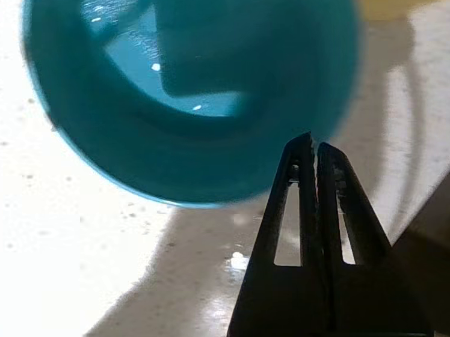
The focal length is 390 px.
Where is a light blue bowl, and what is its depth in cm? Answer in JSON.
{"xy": [191, 38], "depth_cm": 17.7}
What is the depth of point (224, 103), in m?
0.187
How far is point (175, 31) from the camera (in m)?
0.174
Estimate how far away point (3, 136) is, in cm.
18.9
